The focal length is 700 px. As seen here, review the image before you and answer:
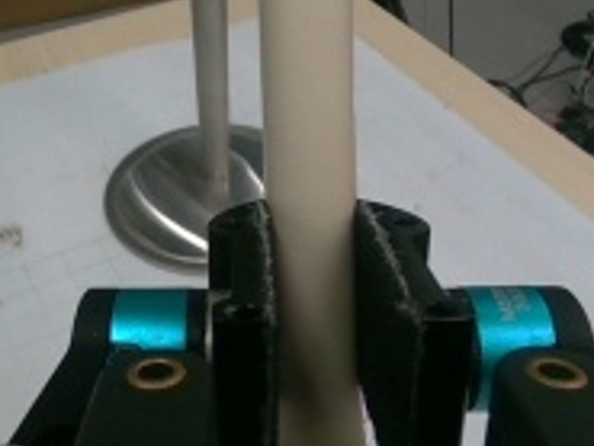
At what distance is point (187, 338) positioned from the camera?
0.255 ft

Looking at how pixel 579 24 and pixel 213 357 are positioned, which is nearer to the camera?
pixel 213 357

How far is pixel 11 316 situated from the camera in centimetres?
38.4

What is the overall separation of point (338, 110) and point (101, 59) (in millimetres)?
534

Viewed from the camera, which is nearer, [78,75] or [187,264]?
[187,264]

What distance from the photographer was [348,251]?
0.102 m

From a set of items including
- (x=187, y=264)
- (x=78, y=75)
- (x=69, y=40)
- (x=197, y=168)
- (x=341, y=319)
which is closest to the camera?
(x=341, y=319)

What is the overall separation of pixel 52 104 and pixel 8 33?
1.528 m

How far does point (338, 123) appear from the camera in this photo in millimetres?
94

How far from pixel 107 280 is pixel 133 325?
34.1cm

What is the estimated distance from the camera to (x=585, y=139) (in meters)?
1.602

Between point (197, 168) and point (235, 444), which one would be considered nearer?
point (235, 444)

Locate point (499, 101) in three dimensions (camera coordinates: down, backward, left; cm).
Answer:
(-10.0, -58.8, -16.4)

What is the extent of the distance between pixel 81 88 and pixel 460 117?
30.2cm

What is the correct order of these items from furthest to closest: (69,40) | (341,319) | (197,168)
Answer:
(69,40) → (197,168) → (341,319)

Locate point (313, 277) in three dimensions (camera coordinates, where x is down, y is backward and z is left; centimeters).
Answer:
(0.8, -10.1, -0.2)

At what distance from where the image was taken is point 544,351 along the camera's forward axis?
0.235 feet

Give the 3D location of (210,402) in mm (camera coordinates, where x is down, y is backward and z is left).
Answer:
(16, -62, 8)

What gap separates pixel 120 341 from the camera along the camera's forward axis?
7.8 centimetres

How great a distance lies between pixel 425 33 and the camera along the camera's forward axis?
2.003 meters

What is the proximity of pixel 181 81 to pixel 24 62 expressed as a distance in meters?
0.155

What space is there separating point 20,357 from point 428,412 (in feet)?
1.095

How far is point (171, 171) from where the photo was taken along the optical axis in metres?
0.468
